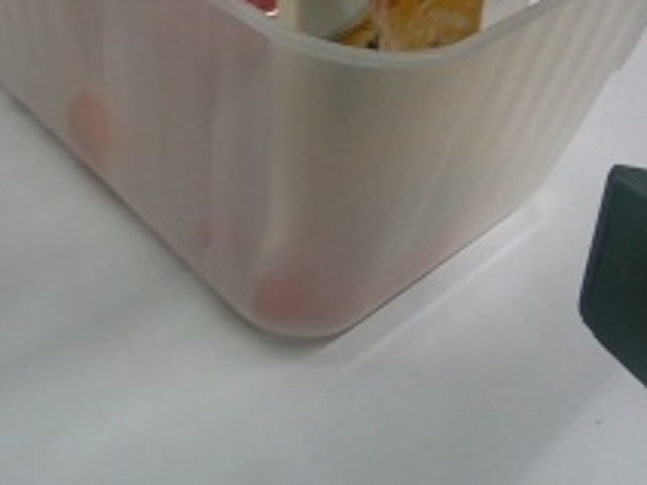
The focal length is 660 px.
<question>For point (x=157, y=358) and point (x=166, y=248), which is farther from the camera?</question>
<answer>Point (x=166, y=248).</answer>
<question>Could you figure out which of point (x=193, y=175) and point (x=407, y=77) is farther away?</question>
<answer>Point (x=193, y=175).</answer>
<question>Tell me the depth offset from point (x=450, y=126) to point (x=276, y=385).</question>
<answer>~3.4cm.</answer>
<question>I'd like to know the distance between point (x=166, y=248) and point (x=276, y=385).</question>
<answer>~5.7cm.</answer>
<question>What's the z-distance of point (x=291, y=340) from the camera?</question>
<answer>~18.0cm.</answer>
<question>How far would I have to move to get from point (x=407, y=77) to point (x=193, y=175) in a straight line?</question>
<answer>~6.5cm.</answer>
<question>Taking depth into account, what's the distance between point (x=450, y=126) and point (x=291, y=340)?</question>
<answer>~7.5cm.</answer>
